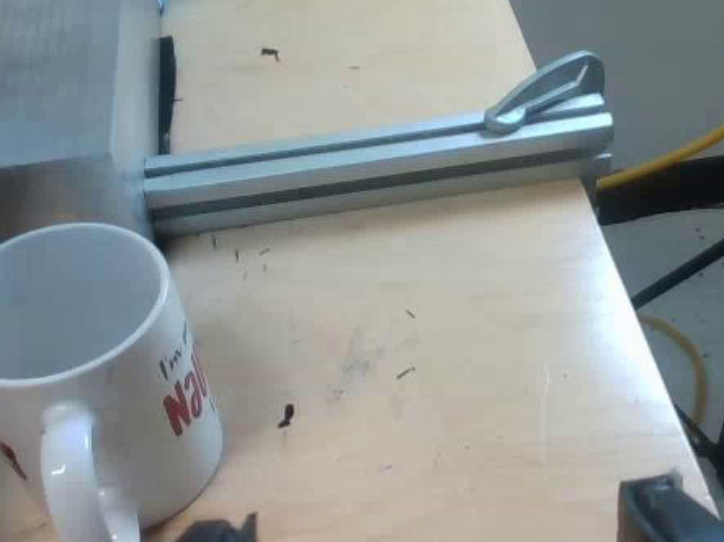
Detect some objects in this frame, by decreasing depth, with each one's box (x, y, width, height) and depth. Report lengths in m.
yellow cable: [639, 313, 69, 113]; 1.499 m
metal carabiner: [484, 51, 121, 83]; 0.525 m
rectangular metal beam: [145, 93, 468, 142]; 0.497 m

